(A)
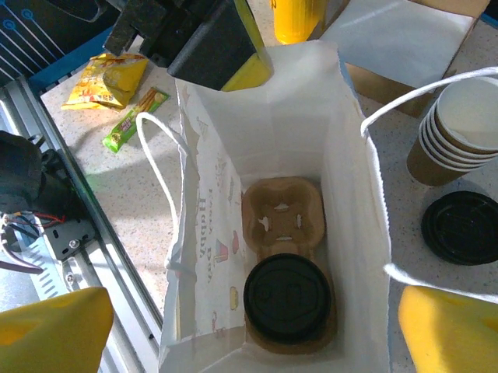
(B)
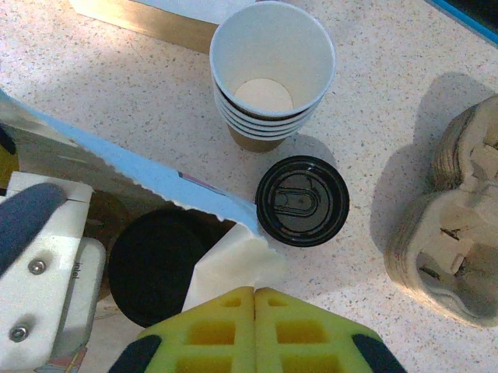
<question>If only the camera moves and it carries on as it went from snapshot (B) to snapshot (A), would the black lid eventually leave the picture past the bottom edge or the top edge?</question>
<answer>The bottom edge.</answer>
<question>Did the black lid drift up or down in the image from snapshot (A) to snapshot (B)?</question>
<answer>Up.</answer>
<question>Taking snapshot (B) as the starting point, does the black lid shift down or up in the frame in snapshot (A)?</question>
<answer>Down.</answer>
